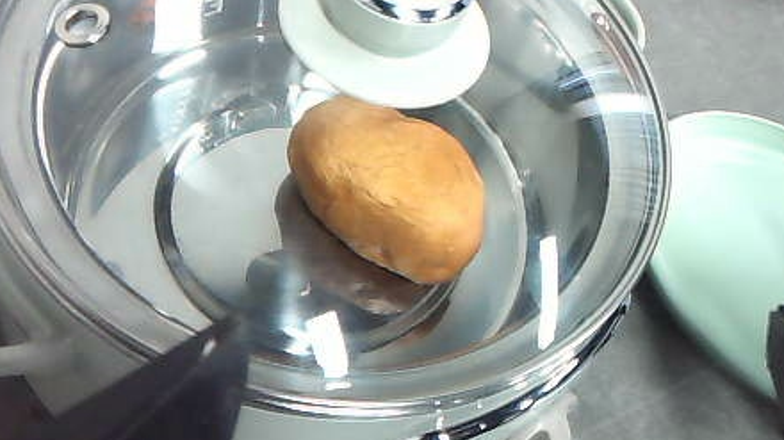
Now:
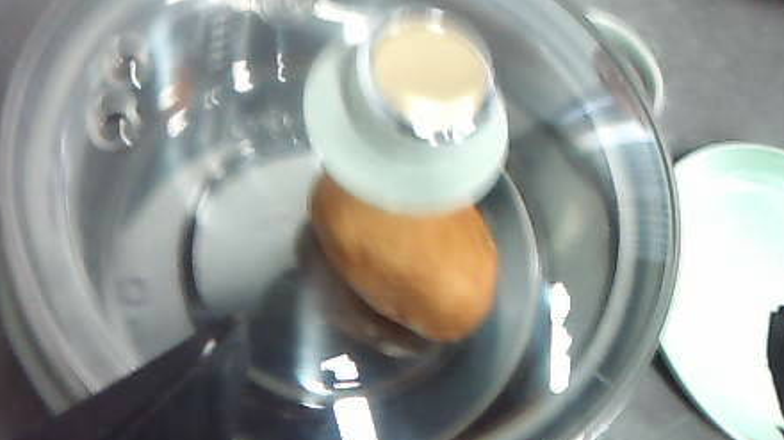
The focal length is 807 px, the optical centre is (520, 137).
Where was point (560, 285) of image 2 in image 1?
[548, 235]
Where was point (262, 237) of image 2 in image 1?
[243, 194]
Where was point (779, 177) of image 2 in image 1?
[766, 147]
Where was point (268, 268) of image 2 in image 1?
[247, 219]
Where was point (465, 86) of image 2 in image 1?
out of view
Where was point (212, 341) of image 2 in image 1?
on the gripper
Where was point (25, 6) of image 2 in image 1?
out of view
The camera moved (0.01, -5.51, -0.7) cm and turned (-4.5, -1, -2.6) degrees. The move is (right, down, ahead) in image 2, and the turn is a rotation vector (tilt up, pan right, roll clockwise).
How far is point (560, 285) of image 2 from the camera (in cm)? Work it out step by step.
Match in image 1: (548, 235)
Lens distortion: small
Corrected for the turn = (548, 235) rotated by (4.5, 1, 2.6) degrees = (559, 173)
Parallax in y = 173 - 285 = -112 px
Pixels from centre = 173 - 137 = 36 px
Depth = (focal length * move down - pixels from centre * move ahead) / parallax = (807 * (-5.51) - 36 * (-0.7)) / (-112) = (-4446.57 - (-25.2)) / (-112) = -4421.37 / (-112) = 39.5 cm
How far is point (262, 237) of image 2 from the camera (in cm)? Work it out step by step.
Match in image 1: (243, 194)
Lens distortion: small
Corrected for the turn = (243, 194) rotated by (4.5, 1, 2.6) degrees = (258, 118)
Parallax in y = 118 - 237 = -119 px
Pixels from centre = 118 - 137 = -19 px
Depth = (focal length * move down - pixels from centre * move ahead) / parallax = (807 * (-5.51) - (-19) * (-0.7)) / (-119) = (-4446.57 - 13.3) / (-119) = -4459.87 / (-119) = 37.5 cm
